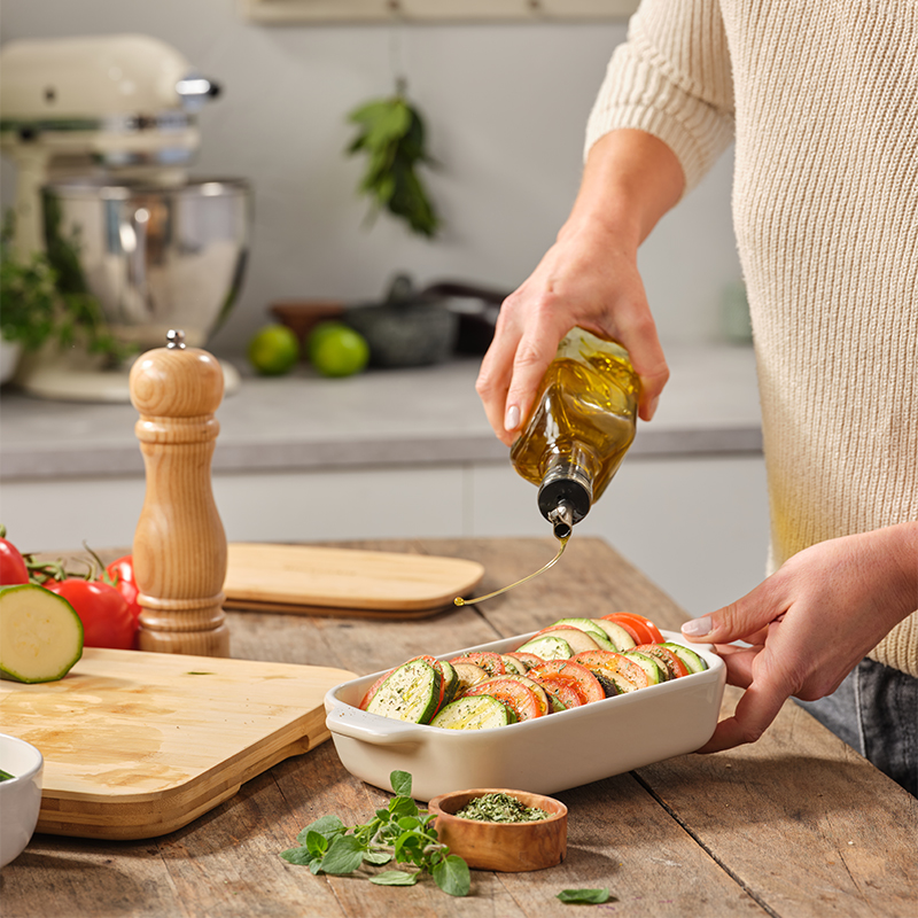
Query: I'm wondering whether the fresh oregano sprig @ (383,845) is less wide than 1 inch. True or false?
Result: False.
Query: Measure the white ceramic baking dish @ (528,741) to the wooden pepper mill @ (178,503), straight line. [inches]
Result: 14.5 inches.
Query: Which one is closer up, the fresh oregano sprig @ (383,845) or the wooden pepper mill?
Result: The fresh oregano sprig.
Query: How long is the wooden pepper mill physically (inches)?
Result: 8.9 inches.
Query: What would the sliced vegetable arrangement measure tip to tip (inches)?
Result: 8.0 inches.
